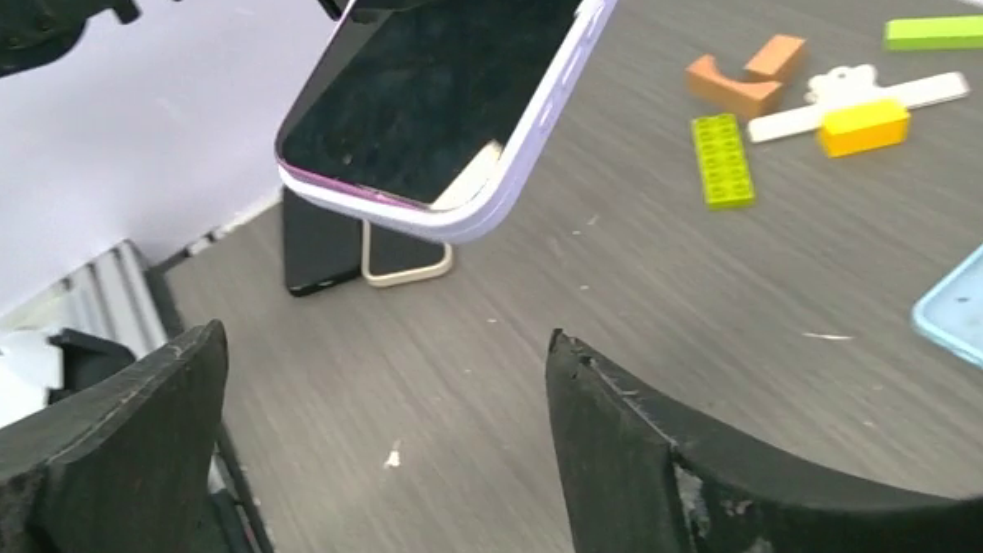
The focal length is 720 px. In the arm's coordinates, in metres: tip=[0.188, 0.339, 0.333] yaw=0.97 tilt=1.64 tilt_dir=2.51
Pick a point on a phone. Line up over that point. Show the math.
Phone: at (444, 66)
Going straight down, the gripper lands: below the picture
Offset right in the picture ≈ 0.022 m
Offset up in the picture ≈ 0.073 m
Picture right, in the arm's axes = (cos(yaw), sin(yaw)) = (cos(0.97), sin(0.97)) = (0.565, 0.825)
Picture up, in the arm's axes = (-sin(yaw), cos(yaw)) = (-0.825, 0.565)
Move = offset right × picture right + offset up × picture up = 0.022 × (0.565, 0.825) + 0.073 × (-0.825, 0.565) = (-0.048, 0.059) m
Goal = tip + move = (0.188, 0.339) + (-0.048, 0.059) = (0.140, 0.398) m
Length of the move = √((-0.048)² + 0.059²) = 0.076 m
Already lined up (within 0.02 m)? 0.076 ≥ 0.02, so no
